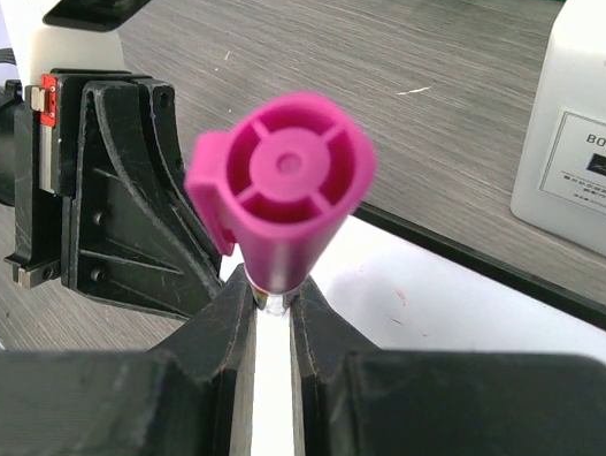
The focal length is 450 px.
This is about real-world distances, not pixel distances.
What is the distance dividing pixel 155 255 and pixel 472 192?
21.0 centimetres

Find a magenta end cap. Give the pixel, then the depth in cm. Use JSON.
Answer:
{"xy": [281, 180], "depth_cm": 5.7}

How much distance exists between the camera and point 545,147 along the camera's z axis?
8.11 inches

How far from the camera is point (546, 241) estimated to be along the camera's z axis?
11.00 inches

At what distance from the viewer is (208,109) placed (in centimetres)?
40.8

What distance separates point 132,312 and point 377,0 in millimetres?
335

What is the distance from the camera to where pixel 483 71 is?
0.336m

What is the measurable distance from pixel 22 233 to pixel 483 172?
274 millimetres

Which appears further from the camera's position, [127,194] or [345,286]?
[345,286]

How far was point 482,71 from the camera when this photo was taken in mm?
336

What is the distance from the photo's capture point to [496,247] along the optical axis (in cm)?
28.8

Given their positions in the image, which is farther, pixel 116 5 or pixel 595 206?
pixel 595 206

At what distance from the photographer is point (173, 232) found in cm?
19.8

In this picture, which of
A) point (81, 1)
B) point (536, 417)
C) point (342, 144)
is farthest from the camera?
point (81, 1)

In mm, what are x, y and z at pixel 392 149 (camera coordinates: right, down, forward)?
(66, -58, 336)

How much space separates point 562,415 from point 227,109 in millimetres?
396

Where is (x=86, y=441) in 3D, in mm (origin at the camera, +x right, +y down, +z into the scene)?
(-15, 15, 30)

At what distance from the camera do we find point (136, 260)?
0.670 feet
